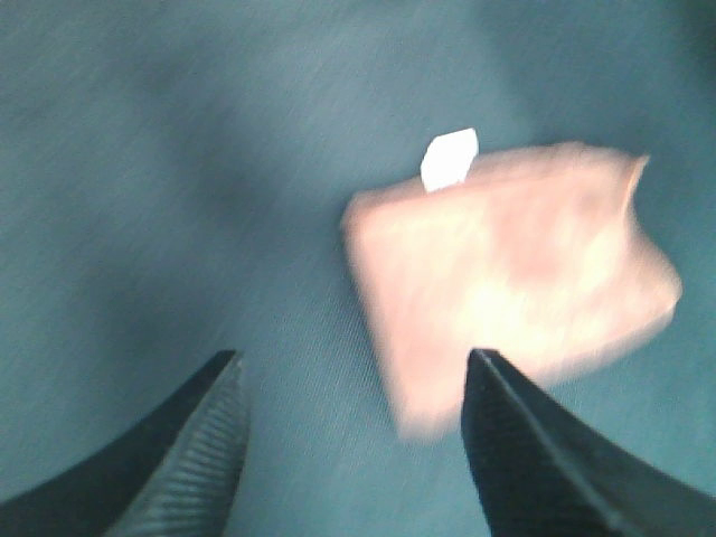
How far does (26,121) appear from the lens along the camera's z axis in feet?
0.96

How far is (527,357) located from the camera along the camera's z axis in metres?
0.34

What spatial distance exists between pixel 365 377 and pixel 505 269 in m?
0.11

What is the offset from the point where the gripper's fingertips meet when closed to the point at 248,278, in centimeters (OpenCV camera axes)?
(-6.0, -1.3, 18.9)

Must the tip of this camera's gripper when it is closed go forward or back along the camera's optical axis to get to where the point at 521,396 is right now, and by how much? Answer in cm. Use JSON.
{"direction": "back", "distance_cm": 2.6}

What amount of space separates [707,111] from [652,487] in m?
0.40

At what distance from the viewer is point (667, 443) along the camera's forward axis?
1.169ft

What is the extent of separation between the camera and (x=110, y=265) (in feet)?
0.96

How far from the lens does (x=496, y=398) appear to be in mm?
99

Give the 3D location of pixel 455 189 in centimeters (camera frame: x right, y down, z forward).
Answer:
(6.2, -3.4, 34.1)

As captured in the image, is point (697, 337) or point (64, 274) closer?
point (64, 274)

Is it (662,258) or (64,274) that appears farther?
(662,258)

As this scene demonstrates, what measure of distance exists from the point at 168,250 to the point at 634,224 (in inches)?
11.58

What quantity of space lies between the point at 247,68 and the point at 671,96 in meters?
0.29

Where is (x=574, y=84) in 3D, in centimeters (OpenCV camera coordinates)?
(14.5, -10.6, 36.9)

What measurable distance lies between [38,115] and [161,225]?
0.09 m

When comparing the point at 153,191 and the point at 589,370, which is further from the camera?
the point at 589,370

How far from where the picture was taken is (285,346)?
12.20 inches

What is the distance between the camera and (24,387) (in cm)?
27.9

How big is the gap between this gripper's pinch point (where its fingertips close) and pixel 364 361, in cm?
20.1

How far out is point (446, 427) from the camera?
325 millimetres

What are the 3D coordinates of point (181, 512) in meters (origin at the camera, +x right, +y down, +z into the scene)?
(-0.024, 0.038, 0.078)

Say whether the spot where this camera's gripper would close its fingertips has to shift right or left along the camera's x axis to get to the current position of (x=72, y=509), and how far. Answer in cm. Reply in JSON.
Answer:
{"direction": "left", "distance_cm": 3.2}

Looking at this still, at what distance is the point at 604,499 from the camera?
0.07 m

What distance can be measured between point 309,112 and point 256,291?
0.11 metres
